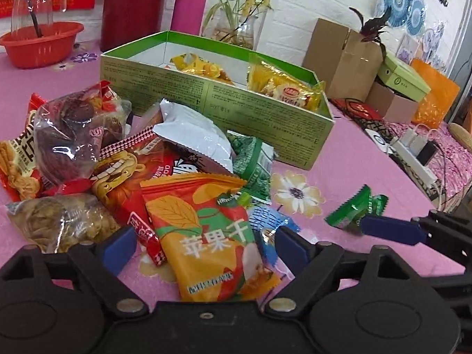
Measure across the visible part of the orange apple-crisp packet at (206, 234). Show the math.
Actual span ≈ 5.9 cm
Edge pixels: (160, 245), (250, 225)
Span in pixels = √((250 − 160)² + (245 − 225)²) = 92 px
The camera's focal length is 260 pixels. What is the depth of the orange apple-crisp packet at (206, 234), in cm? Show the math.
Distance = focal length × actual span ÷ span in pixels = 260 × 5.9 ÷ 92 = 16.7 cm
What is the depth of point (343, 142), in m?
0.37
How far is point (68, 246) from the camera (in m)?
0.12
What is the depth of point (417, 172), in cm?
53.7
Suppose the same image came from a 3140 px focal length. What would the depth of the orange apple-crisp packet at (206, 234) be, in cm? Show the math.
Distance = focal length × actual span ÷ span in pixels = 3140 × 5.9 ÷ 92 = 201.4 cm
